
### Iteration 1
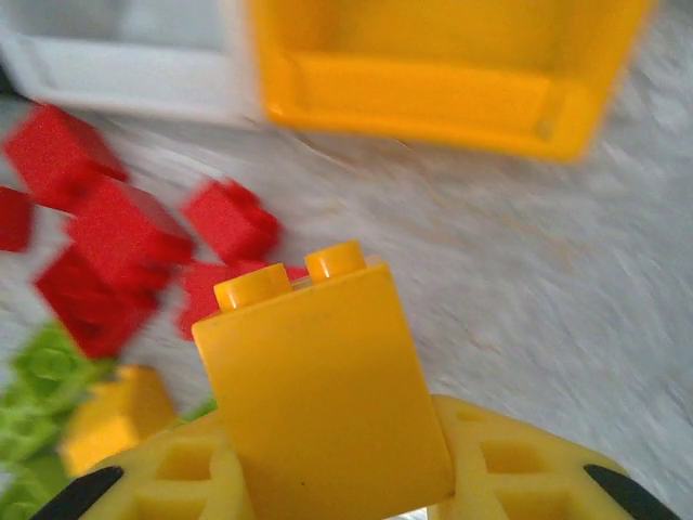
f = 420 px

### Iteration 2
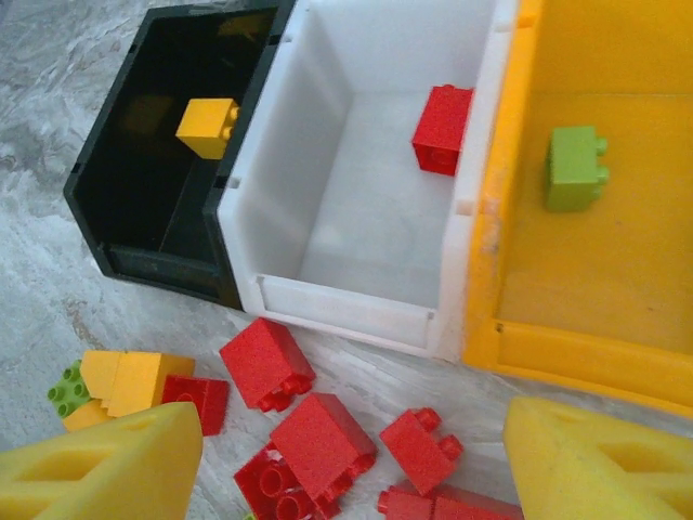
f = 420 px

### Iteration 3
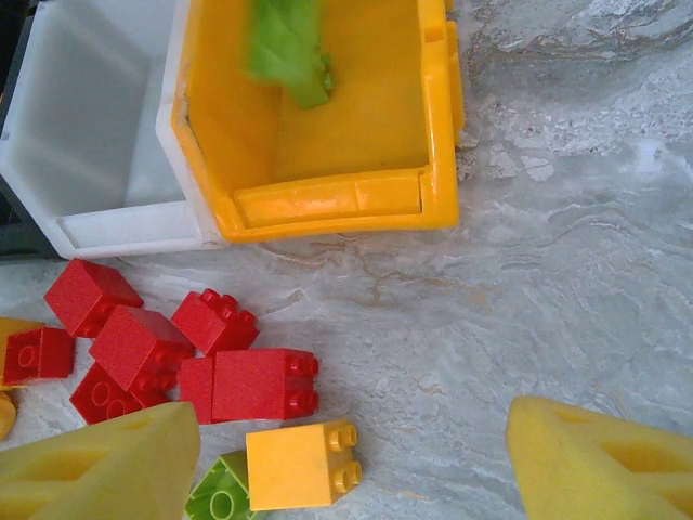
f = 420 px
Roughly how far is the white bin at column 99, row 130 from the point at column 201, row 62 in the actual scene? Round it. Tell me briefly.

About 5 inches apart.

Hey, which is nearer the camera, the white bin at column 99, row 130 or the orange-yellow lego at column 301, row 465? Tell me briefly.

The orange-yellow lego, by the look of it.

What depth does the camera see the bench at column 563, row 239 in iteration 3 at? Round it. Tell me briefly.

Looks like 8 inches.

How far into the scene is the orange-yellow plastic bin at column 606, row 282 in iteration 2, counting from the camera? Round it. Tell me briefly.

Depth: 8 inches.

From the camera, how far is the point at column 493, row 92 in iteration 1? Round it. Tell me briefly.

Roughly 6 inches from the viewpoint.

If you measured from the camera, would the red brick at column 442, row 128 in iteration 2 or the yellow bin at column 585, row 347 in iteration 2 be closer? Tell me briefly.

The closer one is the yellow bin.

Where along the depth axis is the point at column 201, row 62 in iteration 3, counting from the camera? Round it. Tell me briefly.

Close to 8 inches.

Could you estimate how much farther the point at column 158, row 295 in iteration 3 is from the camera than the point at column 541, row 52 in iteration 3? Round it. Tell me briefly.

Close to 2 inches.

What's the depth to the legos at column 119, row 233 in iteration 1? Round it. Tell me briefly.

Close to 7 inches.

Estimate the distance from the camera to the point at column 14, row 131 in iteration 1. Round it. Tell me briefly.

Roughly 8 inches from the viewpoint.

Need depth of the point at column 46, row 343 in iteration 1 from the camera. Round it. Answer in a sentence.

The point at column 46, row 343 in iteration 1 sits about 7 inches away.

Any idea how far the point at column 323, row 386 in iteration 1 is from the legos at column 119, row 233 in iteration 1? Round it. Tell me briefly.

Straight line: 6 inches.

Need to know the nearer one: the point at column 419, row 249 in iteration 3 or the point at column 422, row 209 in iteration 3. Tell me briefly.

It's the point at column 422, row 209 in iteration 3.

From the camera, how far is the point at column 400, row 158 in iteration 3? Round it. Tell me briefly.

Looks like 9 inches.

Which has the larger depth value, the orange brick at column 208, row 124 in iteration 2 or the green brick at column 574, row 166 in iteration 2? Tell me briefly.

Farther: the orange brick

